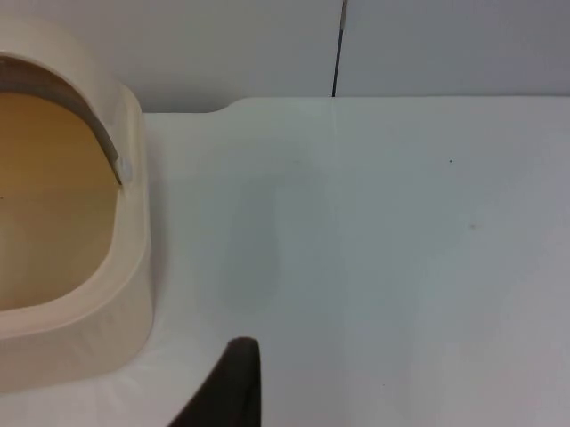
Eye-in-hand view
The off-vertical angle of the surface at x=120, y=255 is 68°.
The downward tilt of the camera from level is 52°.
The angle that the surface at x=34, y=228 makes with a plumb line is 89°.
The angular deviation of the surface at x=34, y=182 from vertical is 4°.
